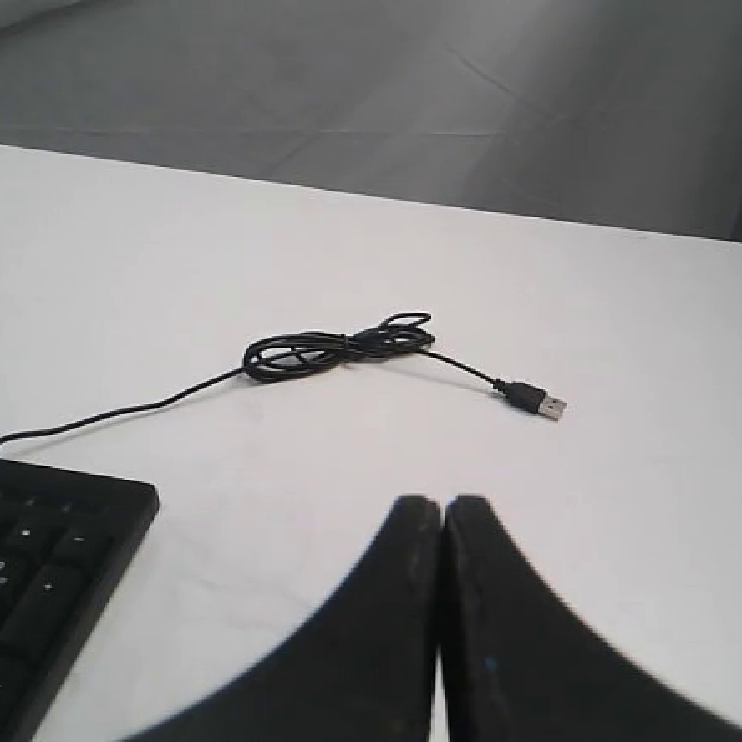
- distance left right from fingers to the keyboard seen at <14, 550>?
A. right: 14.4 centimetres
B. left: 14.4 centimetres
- B
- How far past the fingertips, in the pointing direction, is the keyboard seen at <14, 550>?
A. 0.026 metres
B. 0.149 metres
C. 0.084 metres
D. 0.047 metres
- B
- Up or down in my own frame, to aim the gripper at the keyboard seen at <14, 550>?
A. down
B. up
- A
